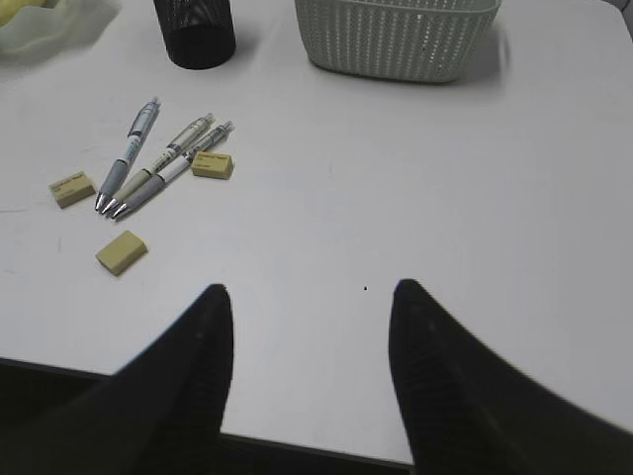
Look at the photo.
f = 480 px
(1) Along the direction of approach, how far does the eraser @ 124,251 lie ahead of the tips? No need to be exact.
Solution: It's 23 centimetres.
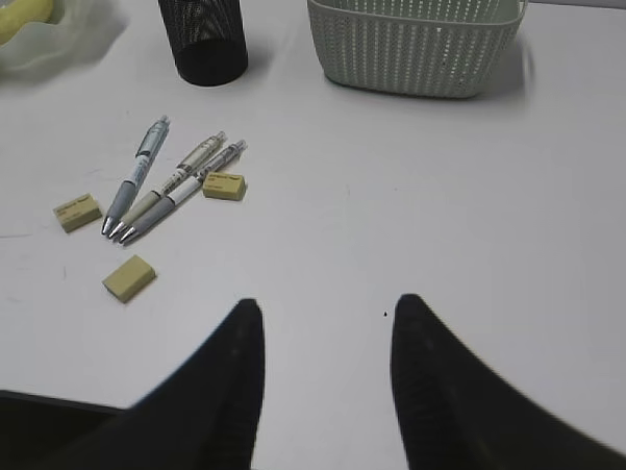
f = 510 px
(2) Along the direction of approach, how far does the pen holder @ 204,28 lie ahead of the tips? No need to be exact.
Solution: It's 42 centimetres.
